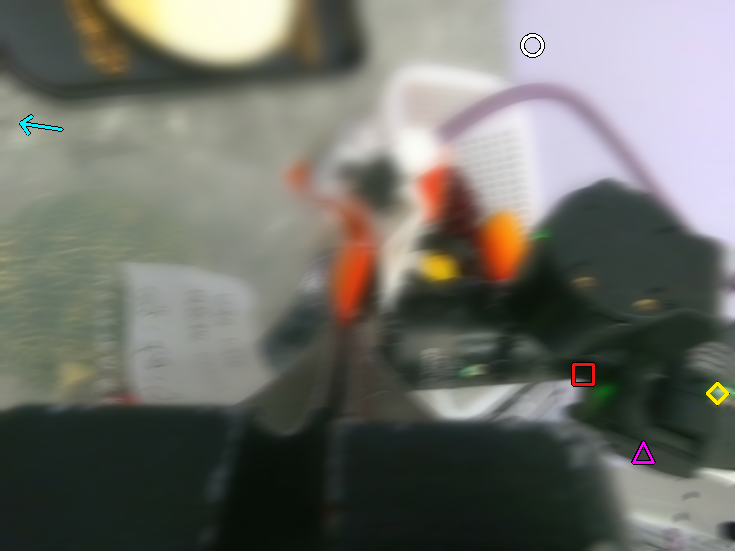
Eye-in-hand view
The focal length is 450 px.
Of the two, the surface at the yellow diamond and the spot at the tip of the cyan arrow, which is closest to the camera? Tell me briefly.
The nearer one is the surface at the yellow diamond.
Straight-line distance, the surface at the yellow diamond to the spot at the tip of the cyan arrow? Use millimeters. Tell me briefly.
Estimated: 423 mm.
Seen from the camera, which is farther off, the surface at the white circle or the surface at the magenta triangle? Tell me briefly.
Looks like the surface at the white circle.
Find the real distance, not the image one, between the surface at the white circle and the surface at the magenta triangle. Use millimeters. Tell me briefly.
Approximately 763 mm.
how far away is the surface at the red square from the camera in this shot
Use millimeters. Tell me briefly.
About 225 mm.
